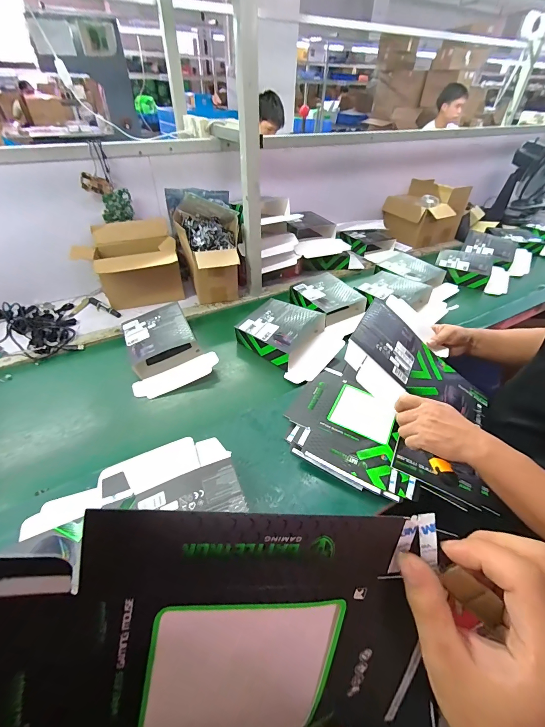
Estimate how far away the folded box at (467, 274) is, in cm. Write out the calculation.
Edges: (435, 262), (508, 279)
Actual size ~ 27.4 cm
Size in the image = sqrt((508 - 435)**2 + (279 - 262)**2) = 75 px
Focal length ~ 320 px
Distance from the camera = focal length * actual size / size in the image = 320 * 27.4 / 75 = 116.9 cm
